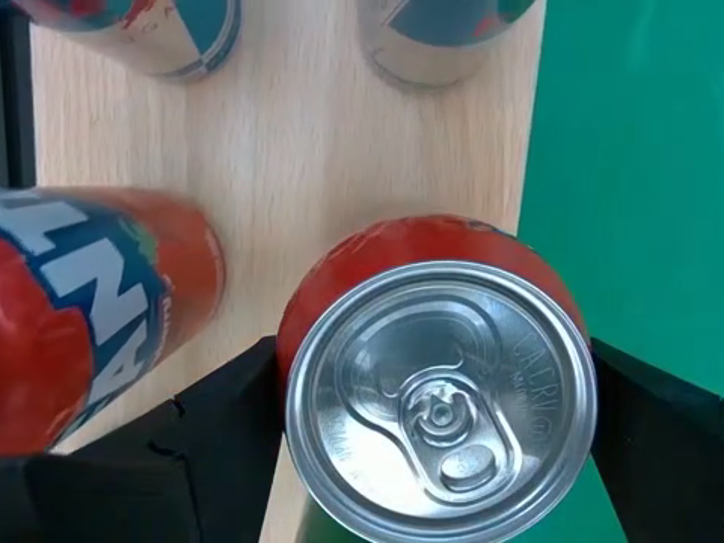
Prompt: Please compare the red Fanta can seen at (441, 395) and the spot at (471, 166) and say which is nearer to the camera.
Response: red Fanta can seen at (441, 395)

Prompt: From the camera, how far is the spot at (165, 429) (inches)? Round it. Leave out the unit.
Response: 3

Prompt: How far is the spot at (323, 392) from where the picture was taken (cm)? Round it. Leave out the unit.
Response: 8

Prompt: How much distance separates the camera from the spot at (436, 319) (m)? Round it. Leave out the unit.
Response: 0.08

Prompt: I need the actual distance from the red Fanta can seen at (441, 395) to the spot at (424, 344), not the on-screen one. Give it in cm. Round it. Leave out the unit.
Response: 1

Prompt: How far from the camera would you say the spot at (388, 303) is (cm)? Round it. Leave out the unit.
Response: 8

